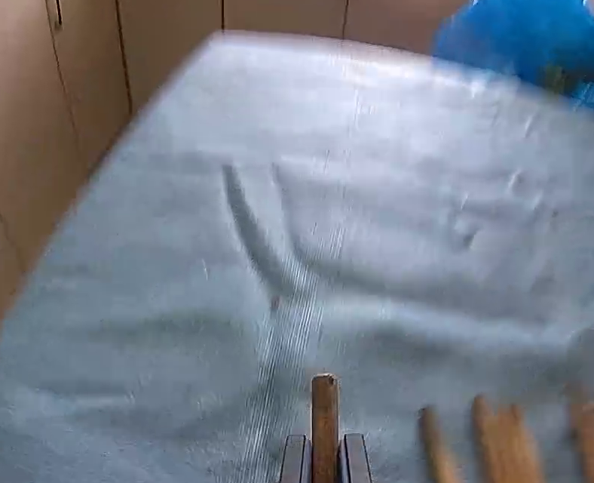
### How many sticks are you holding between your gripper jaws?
Just one

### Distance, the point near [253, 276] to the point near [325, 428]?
Approximately 128 millimeters

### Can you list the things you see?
Wooden sticks, a pale cloth-like covering, a shiny blue item, beige panels and gripper jaws

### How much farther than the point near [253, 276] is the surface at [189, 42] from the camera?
Approximately 1168 millimeters

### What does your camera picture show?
A wooden stick is between the gripper's jaws over a wrinkled pale covering, with more sticks to the right and a bright blue item at the far right corner.

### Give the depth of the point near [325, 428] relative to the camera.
Approximately 115 millimeters

